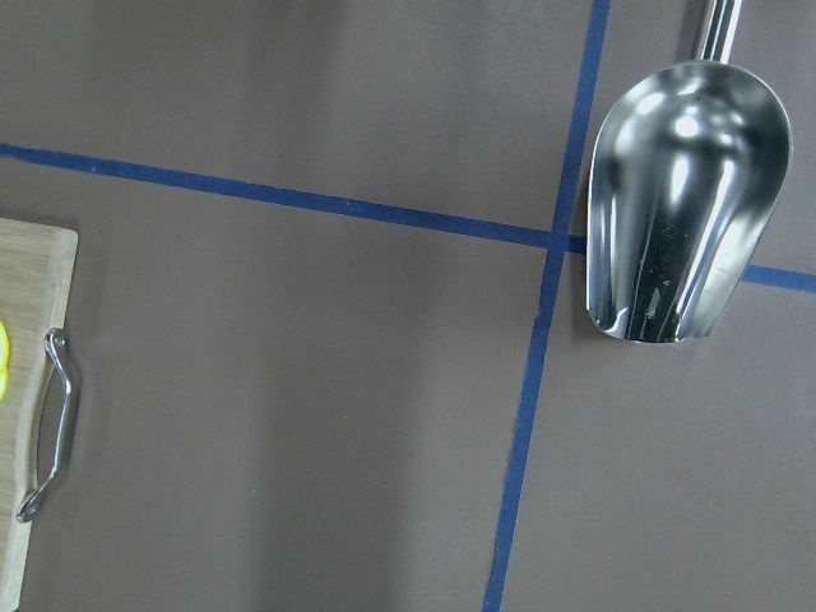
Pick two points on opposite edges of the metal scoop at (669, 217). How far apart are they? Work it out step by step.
Real size ≈ 17.8 cm
Opposite edges: (627, 338), (732, 38)
Size in pixels = √((732 - 627)² + (338 - 38)²) = 318 px
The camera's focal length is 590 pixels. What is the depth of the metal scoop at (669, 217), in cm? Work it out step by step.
Distance = focal length · real size / size in pixels = 590 · 17.8 / 318 = 33.0 cm
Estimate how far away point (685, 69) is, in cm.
29.2
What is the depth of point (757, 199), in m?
0.299
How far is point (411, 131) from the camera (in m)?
0.348
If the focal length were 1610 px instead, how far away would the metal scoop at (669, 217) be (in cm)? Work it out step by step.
Distance = focal length · real size / size in pixels = 1610 · 17.8 / 318 = 90.1 cm
